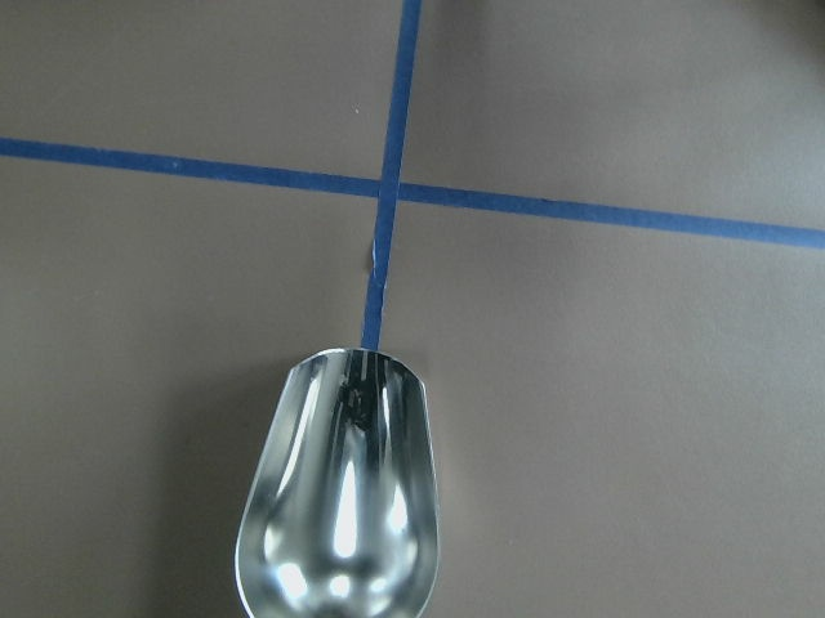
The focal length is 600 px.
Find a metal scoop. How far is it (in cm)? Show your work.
Pixel: (339, 533)
Edges: (253, 483), (435, 483)
Span in the image = 435 - 253 = 182 px
Real span ~ 9.1 cm
Distance from the camera = focal length * real span / span in the image = 600 * 9.1 / 182 = 30.0 cm
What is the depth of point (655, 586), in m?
0.323
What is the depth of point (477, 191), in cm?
32.7
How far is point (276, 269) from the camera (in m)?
0.327
